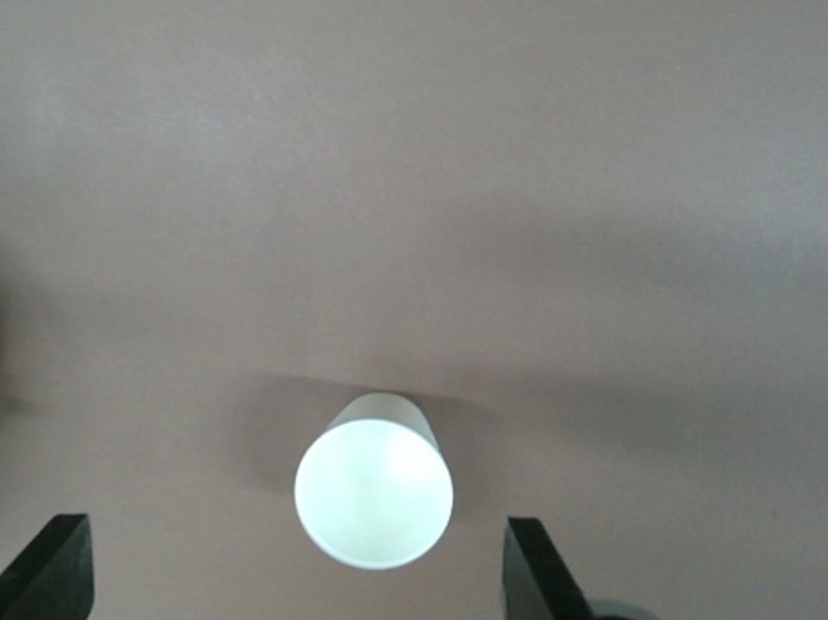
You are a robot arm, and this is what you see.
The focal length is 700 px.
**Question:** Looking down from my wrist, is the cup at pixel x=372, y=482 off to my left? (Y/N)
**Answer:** N

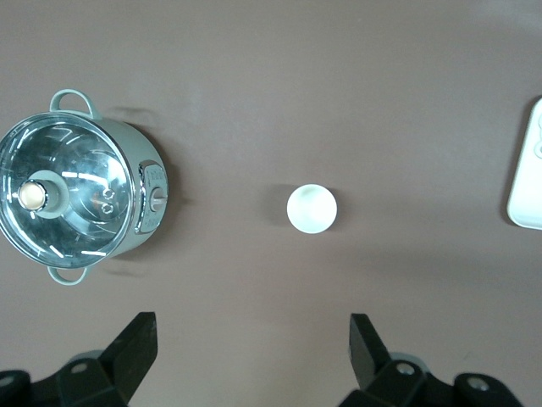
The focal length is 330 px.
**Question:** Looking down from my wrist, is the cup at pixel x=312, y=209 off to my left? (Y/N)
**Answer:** N

